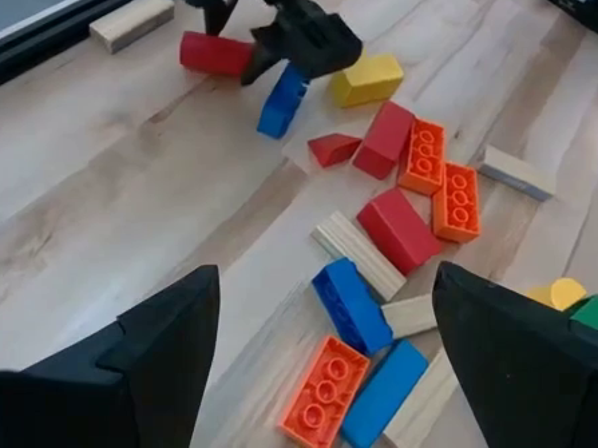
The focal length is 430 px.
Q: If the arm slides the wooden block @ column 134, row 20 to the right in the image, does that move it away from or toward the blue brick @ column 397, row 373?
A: Toward
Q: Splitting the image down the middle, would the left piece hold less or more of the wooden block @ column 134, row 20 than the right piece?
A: More
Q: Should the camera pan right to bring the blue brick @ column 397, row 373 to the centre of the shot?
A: Yes
